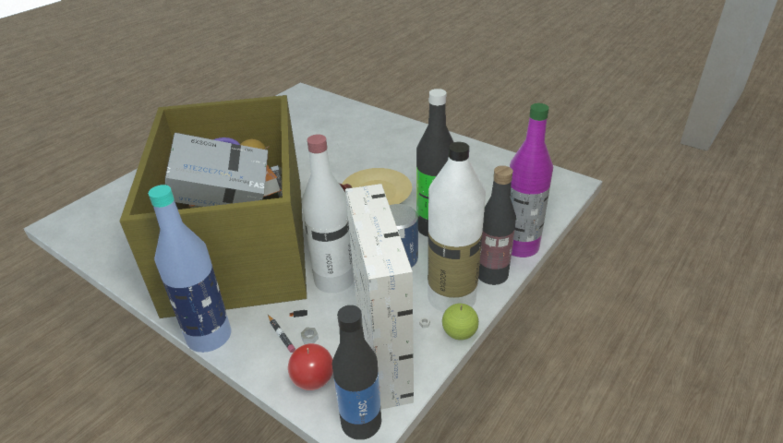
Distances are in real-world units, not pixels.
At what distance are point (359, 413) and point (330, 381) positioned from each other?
0.435ft

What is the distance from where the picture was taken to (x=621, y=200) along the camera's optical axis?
7.702ft

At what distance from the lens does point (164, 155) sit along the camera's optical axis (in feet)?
3.742

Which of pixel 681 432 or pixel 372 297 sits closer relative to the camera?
pixel 372 297

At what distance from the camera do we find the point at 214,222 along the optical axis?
3.008 feet

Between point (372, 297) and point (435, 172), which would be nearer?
point (372, 297)

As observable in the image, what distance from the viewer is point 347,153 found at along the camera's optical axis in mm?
1437

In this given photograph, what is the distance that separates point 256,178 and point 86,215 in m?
0.531

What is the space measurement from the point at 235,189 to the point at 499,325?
1.149m

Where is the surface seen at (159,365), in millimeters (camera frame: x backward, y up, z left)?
(-1770, -438, 708)

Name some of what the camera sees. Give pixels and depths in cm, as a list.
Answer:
- box [215, 172]: 95.5 cm

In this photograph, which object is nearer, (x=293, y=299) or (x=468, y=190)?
(x=468, y=190)

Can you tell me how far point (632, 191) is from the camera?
2395 mm

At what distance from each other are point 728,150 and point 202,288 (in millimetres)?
2535

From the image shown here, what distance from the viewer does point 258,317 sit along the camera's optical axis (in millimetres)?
1020

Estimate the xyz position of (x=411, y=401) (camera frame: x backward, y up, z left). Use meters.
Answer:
(-0.871, -0.271, -0.030)

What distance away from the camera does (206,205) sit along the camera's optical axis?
0.983 metres

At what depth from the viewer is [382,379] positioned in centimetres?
82.3
